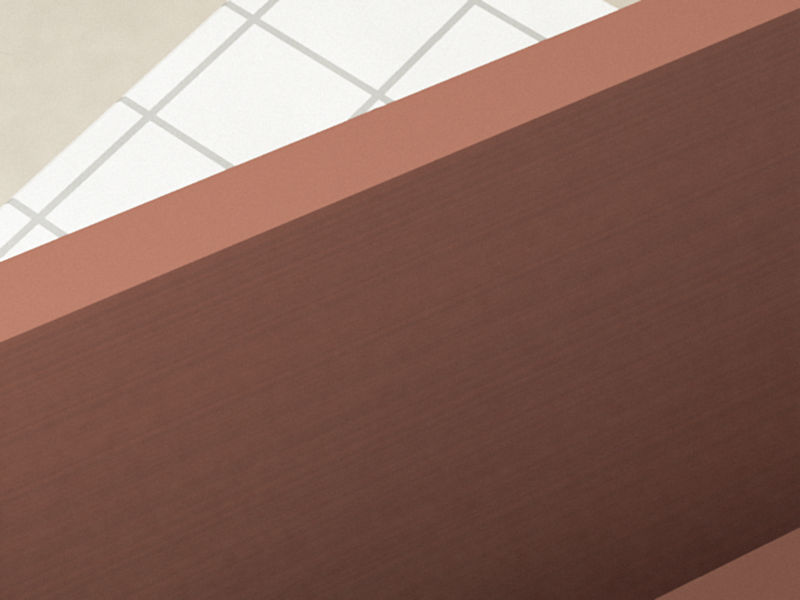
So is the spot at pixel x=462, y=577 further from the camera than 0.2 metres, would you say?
Yep
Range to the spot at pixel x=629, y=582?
~0.535 metres
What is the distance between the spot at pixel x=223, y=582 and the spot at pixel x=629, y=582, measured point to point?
~0.138 metres
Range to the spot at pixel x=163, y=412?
~0.371 metres
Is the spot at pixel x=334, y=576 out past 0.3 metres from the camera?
Yep
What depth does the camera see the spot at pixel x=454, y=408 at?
~0.422 metres
